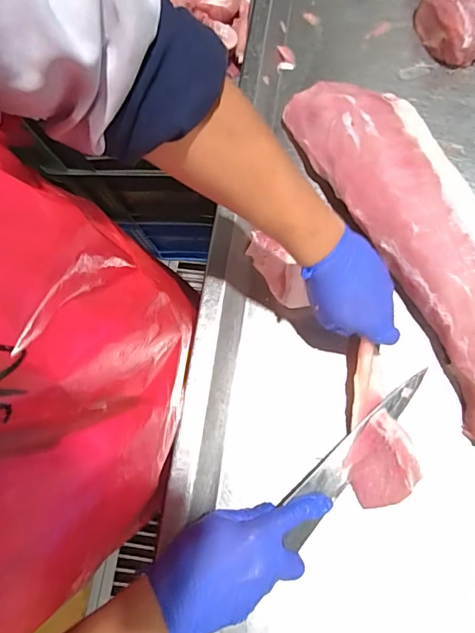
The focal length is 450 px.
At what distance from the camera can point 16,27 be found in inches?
9.59

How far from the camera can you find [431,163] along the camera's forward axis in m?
0.494

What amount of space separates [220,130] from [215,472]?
341mm

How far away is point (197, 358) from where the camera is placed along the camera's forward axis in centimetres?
50.4

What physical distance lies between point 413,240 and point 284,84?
1.022 ft

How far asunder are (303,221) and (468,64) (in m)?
0.447

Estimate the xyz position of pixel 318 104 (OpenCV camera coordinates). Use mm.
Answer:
(103, -266, 547)

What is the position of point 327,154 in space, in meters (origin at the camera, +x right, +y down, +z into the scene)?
(0.112, -0.198, 0.534)

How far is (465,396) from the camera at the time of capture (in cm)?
45.8

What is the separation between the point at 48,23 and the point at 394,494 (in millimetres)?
463

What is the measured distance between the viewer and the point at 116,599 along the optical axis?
0.369 metres

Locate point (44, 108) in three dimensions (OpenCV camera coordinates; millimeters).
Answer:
(-127, -138, 306)

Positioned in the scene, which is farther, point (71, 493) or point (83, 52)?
point (71, 493)

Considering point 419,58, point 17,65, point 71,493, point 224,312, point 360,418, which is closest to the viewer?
point 17,65

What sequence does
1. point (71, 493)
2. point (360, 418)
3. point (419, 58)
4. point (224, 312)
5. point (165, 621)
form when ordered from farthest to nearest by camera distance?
point (419, 58) > point (224, 312) > point (360, 418) > point (165, 621) > point (71, 493)

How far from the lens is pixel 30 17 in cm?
24.0

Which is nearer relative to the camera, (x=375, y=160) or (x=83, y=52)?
(x=83, y=52)

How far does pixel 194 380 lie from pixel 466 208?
0.358 m

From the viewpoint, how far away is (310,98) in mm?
557

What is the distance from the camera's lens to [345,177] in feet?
1.693

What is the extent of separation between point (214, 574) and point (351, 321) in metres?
0.248

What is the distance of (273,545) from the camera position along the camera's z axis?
0.403 m

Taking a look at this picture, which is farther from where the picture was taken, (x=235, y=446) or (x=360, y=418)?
(x=235, y=446)
